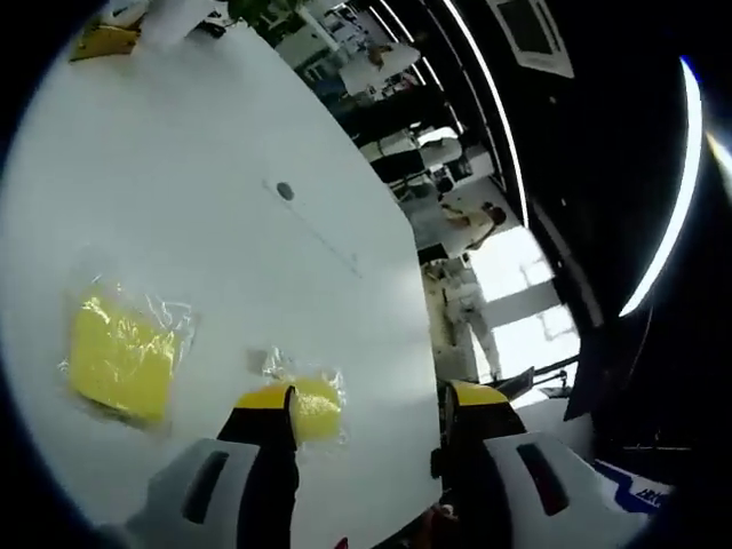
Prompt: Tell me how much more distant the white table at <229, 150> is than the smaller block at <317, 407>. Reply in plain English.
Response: How much farther the white table at <229, 150> is than the smaller block at <317, 407> from the camera: 2.0 inches.

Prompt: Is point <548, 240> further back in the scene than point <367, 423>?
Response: Yes.

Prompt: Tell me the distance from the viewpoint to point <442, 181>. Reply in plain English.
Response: From the lens, point <442, 181> is about 116.9 inches away.

